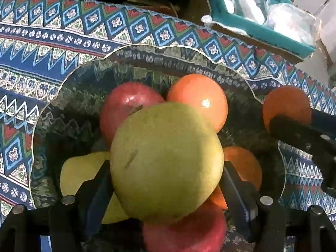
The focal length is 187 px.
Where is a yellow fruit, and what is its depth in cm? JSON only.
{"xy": [82, 173], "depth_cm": 12.7}
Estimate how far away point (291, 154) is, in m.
0.208
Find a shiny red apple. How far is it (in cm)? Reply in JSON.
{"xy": [128, 103], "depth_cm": 15.1}
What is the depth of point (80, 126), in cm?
19.4
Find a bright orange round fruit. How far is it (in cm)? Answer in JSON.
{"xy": [198, 100], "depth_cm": 16.7}
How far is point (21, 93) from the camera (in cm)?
18.4
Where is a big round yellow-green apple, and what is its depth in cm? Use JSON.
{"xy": [166, 161], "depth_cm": 8.4}
